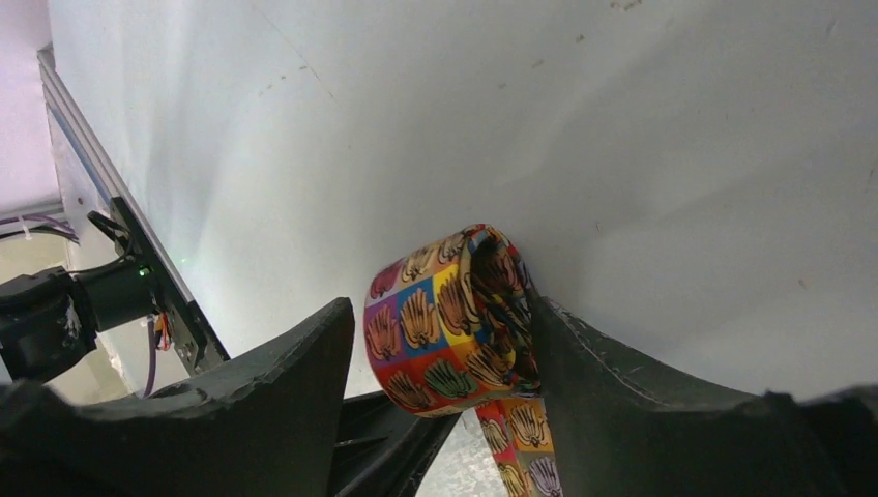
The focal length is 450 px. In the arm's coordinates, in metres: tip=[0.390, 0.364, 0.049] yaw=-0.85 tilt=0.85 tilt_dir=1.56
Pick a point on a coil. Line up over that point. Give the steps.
Coil: at (445, 321)
Spot straight below the gripper: (440, 302)
Error right in the picture ~ 0.009 m
Error up in the picture ~ -0.001 m
Picture right, in the arm's axes = (cos(yaw), sin(yaw)) = (cos(-0.85), sin(-0.85)) = (0.660, -0.751)
Picture up, in the arm's axes = (-sin(yaw), cos(yaw)) = (0.751, 0.660)
Move = error right * picture right + error up * picture up = 0.009 * (0.660, -0.751) + (-0.001) * (0.751, 0.660) = (0.005, -0.007) m
Target = tip + move = (0.390, 0.364) + (0.005, -0.007) = (0.395, 0.357) m
Distance to move = sqrt(0.005**2 + (-0.007)**2) = 0.009 m
Lined up before the move (within 0.02 m)? 0.009 < 0.02, so yes
